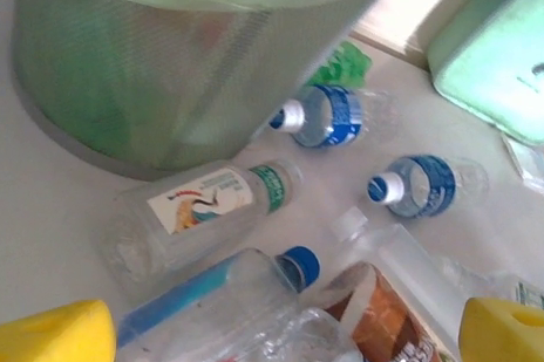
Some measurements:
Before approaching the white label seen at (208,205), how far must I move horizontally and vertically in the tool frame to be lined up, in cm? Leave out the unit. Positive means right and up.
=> -4.8, -8.7
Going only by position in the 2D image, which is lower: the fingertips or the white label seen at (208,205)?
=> the fingertips
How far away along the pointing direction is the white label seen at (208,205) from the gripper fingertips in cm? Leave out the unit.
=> 18.1
